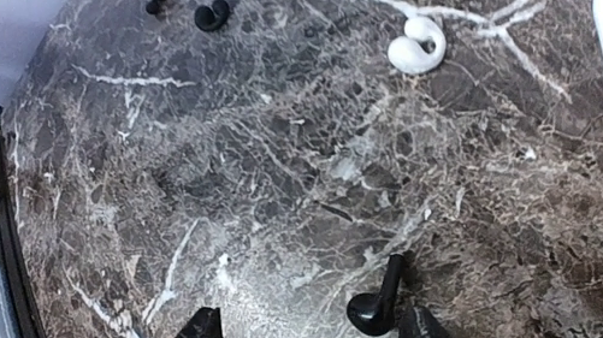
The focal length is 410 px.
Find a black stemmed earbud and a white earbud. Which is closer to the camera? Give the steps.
Black stemmed earbud: pixel (371, 313), depth ≈ 13.0 cm
White earbud: pixel (408, 57), depth ≈ 17.0 cm
Depths: 13.0 < 17.0
Closer: black stemmed earbud
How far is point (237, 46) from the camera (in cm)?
25.9
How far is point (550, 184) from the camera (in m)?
0.13
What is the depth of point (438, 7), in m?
0.19
